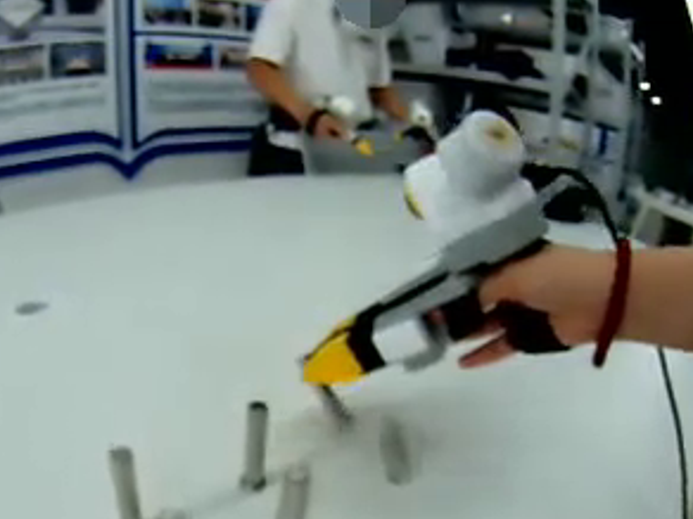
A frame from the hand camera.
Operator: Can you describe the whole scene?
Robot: A hand wearing a red wristband reaches in from the right, holding a grey and white gripper tool with a yellow tip over a white table. Several short grey cylinders are near the front of the table. Behind it, someone in a white top stands in front of display panels and metal shelving.
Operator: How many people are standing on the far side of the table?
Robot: One person is standing there.
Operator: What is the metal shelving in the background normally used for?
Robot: It is normally used for storing equipment and supplies.
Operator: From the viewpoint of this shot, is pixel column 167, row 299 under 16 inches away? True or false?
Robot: False
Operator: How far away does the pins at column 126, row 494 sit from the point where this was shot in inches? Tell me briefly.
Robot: It's 8.2 inches away.
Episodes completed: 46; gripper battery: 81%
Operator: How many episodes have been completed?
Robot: 46 episodes
